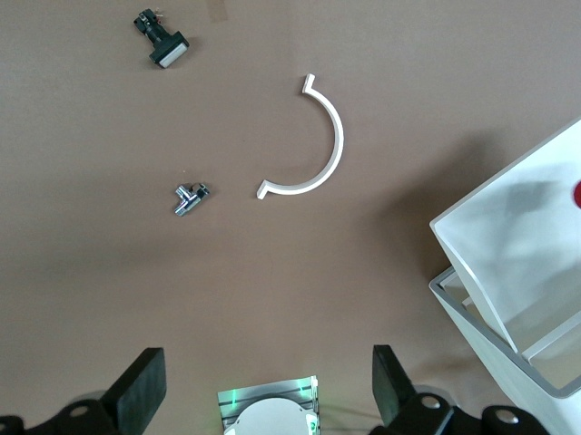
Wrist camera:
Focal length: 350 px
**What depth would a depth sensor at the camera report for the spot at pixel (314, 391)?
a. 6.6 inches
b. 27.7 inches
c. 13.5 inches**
b. 27.7 inches

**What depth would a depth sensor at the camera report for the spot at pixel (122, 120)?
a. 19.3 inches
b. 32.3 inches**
a. 19.3 inches

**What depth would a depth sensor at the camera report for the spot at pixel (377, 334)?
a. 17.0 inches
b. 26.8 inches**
b. 26.8 inches

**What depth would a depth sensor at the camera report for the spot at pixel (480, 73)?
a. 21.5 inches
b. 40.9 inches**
a. 21.5 inches

